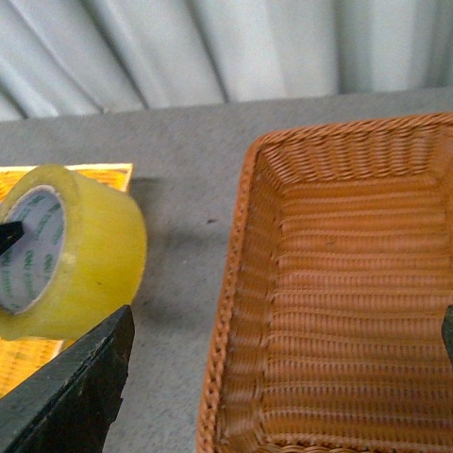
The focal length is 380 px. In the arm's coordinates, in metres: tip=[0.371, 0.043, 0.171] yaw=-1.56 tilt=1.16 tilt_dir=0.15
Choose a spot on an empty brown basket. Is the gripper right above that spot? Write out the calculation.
Empty brown basket: pixel (373, 282)
Spot straight below the gripper: (349, 434)
Offset right in the picture ≈ 0.040 m
Offset up in the picture ≈ 0.129 m
Picture right, in the arm's axes = (cos(yaw), sin(yaw)) = (cos(-1.56), sin(-1.56)) = (0.011, -1.000)
Picture up, in the arm's axes = (-sin(yaw), cos(yaw)) = (1.000, 0.011)
Move = offset right × picture right + offset up × picture up = 0.040 × (0.011, -1.000) + 0.129 × (1.000, 0.011) = (0.129, -0.039) m
Goal = tip + move = (0.371, 0.043) + (0.129, -0.039) = (0.500, 0.004) m
Length of the move = √(0.129² + (-0.039)²) = 0.135 m
Lined up (within 0.02 m)? 0.135 ≥ 0.02, so no
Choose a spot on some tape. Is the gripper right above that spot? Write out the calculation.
Tape: pixel (89, 256)
Spot straight below the gripper: (349, 434)
Offset right in the picture ≈ -0.124 m
Offset up in the picture ≈ 0.072 m
Picture right, in the arm's axes = (cos(yaw), sin(yaw)) = (cos(-1.56), sin(-1.56)) = (0.011, -1.000)
Picture up, in the arm's axes = (-sin(yaw), cos(yaw)) = (1.000, 0.011)
Move = offset right × picture right + offset up × picture up = -0.124 × (0.011, -1.000) + 0.072 × (1.000, 0.011) = (0.071, 0.125) m
Goal = tip + move = (0.371, 0.043) + (0.071, 0.125) = (0.442, 0.168) m
Length of the move = √(0.071² + 0.125²) = 0.144 m
Lined up (within 0.02 m)? 0.144 ≥ 0.02, so no
